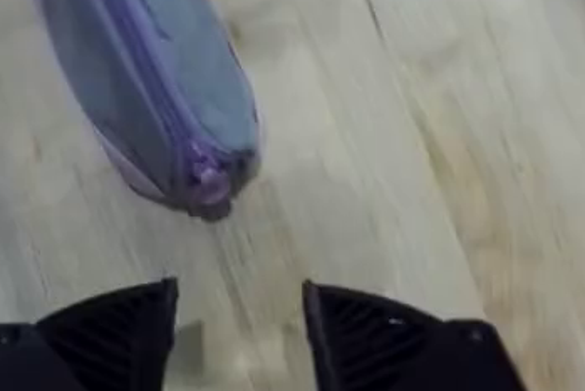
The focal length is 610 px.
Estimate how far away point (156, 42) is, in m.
0.258
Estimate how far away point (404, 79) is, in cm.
36.3
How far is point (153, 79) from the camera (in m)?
0.259
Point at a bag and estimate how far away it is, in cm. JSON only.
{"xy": [151, 66], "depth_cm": 25.8}
